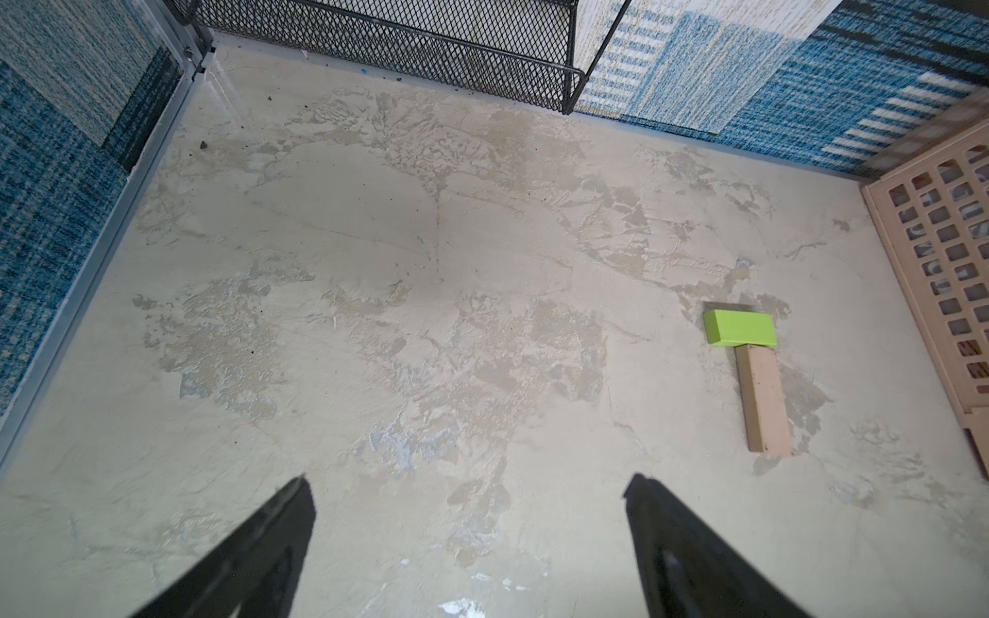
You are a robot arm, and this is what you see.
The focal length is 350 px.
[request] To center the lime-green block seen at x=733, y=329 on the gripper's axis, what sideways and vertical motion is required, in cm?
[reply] right 23 cm, then down 8 cm
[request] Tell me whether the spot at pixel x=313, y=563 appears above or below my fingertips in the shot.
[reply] below
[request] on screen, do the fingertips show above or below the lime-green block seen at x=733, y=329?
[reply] below
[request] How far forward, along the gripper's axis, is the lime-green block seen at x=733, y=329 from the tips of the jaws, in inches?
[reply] 9 in
